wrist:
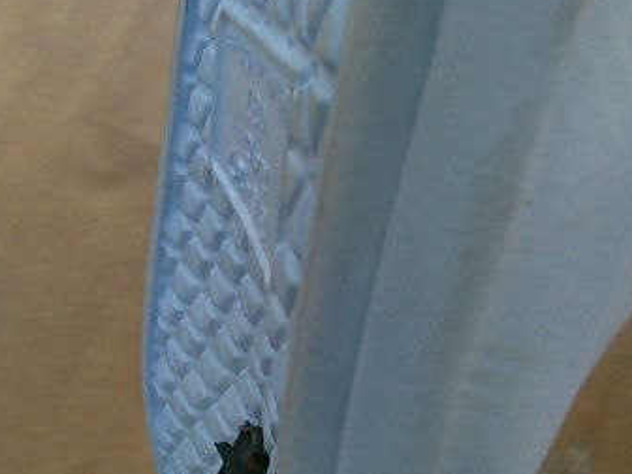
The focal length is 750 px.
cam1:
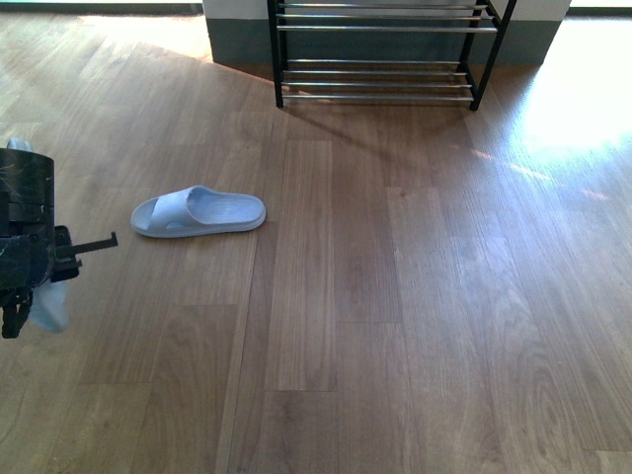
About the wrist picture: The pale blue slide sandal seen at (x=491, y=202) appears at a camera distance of 5.8 centimetres.
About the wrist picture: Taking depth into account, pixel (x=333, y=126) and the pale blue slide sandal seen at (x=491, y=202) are 1.4 centimetres apart.
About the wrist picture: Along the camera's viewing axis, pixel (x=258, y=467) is 8.4 centimetres out.
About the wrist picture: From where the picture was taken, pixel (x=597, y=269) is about 6.6 centimetres away.
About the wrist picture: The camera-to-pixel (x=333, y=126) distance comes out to 6.1 centimetres.
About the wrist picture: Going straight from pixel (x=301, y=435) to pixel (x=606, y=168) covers 3.4 centimetres.
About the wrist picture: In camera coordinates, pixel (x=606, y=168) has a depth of 6.4 centimetres.
